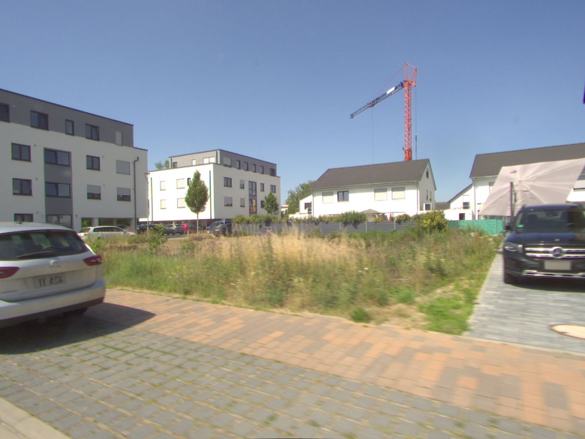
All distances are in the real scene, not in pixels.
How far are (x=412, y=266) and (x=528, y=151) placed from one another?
41.4 meters

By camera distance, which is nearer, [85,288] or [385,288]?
[85,288]

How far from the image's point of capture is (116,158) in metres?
38.2

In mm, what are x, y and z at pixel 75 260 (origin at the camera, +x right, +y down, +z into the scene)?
(-2870, 524, 4708)

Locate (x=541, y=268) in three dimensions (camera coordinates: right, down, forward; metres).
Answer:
(4.55, 0.86, 6.59)

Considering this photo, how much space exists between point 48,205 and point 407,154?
52728mm

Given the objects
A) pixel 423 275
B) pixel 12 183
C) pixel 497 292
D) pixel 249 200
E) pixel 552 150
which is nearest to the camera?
pixel 497 292

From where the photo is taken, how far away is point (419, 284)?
7979 millimetres

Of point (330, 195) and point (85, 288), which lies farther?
point (330, 195)

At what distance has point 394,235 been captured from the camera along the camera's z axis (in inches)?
1171

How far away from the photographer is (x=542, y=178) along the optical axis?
12.8 m

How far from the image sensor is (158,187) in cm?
5755

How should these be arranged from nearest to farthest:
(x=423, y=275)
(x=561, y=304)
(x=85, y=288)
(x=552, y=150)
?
1. (x=85, y=288)
2. (x=561, y=304)
3. (x=423, y=275)
4. (x=552, y=150)

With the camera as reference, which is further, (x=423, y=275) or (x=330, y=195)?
(x=330, y=195)

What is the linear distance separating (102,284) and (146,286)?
112 inches

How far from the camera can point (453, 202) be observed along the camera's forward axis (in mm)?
63570

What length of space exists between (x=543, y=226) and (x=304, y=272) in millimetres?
6316

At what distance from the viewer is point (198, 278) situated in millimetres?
7178

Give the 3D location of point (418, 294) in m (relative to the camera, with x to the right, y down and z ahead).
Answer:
(2.60, 1.48, 7.38)

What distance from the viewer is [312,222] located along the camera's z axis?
35.0m

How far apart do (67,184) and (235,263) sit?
116 feet

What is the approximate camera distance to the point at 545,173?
42.2ft

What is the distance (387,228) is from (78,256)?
94.5 ft
